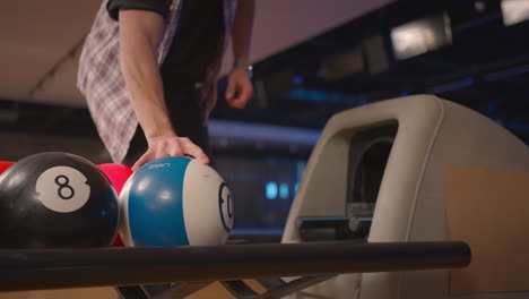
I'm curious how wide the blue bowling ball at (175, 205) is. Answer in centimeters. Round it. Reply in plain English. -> The breadth of the blue bowling ball at (175, 205) is about 22 cm.
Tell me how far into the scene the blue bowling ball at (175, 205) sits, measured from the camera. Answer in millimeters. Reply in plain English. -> Along the camera's viewing axis, the blue bowling ball at (175, 205) is 1666 mm out.
